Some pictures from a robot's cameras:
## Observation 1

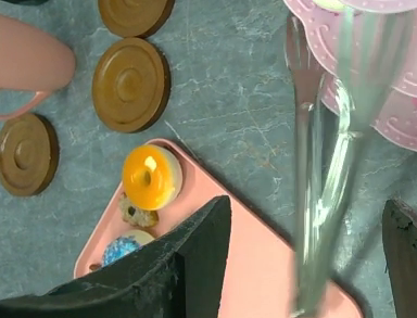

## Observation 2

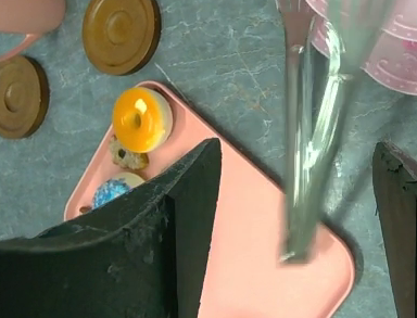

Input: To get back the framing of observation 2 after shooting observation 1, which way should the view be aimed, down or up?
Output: down
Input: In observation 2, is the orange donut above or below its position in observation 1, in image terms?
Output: above
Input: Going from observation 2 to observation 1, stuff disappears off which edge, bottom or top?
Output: bottom
